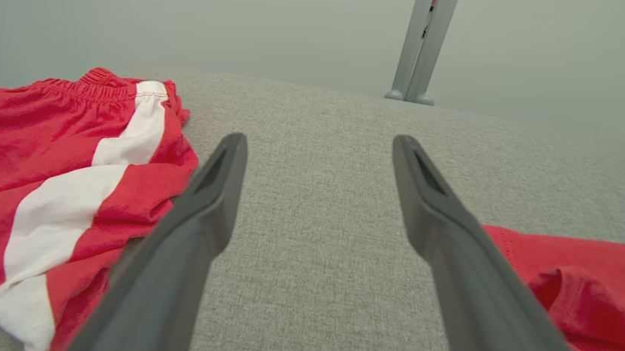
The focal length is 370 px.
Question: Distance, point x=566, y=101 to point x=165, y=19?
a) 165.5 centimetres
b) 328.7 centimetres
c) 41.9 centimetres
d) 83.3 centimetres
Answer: d)

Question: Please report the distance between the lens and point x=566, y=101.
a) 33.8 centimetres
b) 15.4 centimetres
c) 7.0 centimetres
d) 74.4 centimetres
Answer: d)

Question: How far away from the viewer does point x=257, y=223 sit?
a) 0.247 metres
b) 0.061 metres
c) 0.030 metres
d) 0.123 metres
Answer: a)

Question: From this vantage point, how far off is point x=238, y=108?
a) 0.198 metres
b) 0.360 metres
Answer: b)

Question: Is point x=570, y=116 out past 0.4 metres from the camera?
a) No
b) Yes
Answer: b)

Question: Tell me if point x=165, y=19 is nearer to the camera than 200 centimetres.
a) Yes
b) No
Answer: a)

